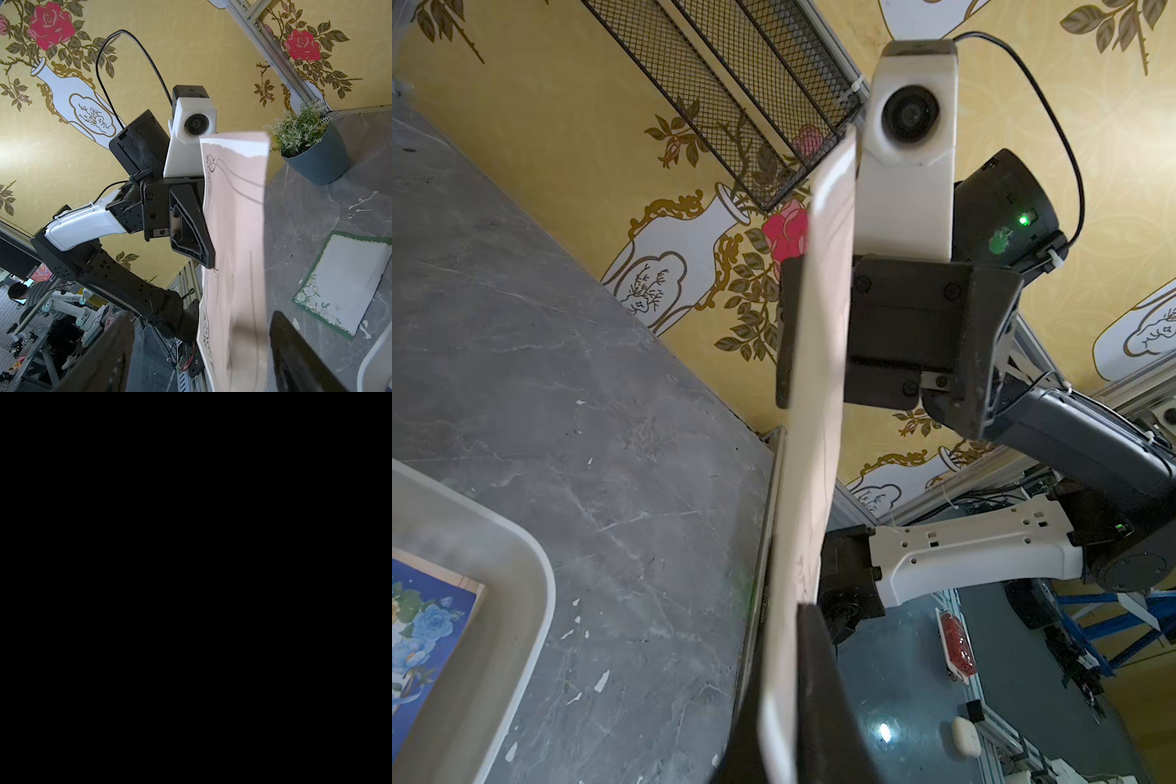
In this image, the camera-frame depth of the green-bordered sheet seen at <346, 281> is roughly 0.385 metres.
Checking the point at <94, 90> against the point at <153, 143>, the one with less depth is the point at <153, 143>.
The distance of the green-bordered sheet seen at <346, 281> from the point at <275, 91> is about 0.607 metres.
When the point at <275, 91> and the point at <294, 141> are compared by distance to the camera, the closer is the point at <294, 141>.
